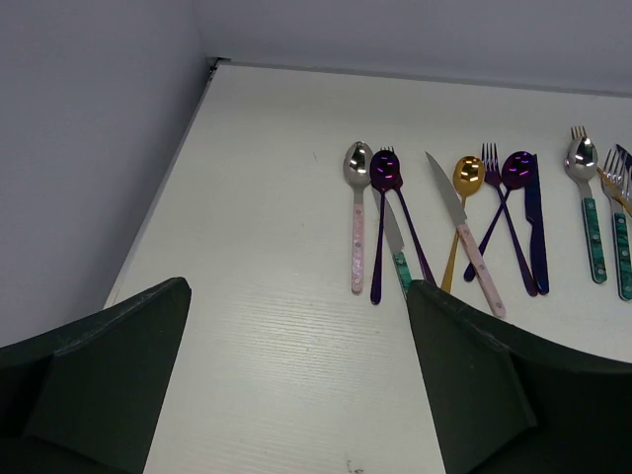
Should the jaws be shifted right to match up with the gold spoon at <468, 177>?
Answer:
yep
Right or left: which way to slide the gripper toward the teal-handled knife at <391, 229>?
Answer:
right
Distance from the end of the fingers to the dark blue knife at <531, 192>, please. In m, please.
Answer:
0.448 m
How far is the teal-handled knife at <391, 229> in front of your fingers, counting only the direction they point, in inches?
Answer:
9.0 in
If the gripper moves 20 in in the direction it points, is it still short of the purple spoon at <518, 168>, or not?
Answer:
nope
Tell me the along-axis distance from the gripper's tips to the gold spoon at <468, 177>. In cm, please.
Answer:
28.8 cm
